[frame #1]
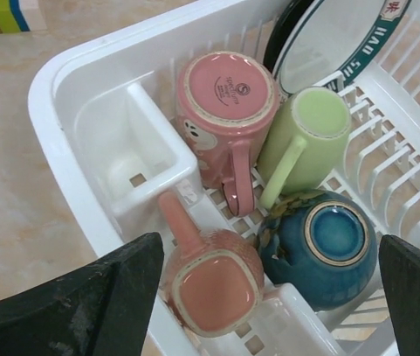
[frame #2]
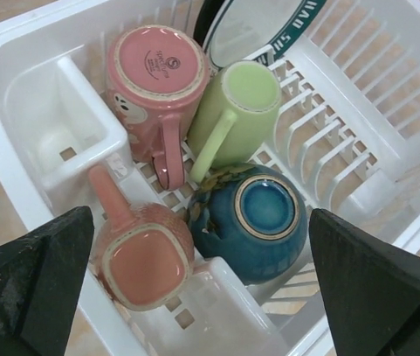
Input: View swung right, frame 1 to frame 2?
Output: Yes
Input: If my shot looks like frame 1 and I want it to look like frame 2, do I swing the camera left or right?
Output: Right
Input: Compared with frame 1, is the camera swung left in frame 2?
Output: No
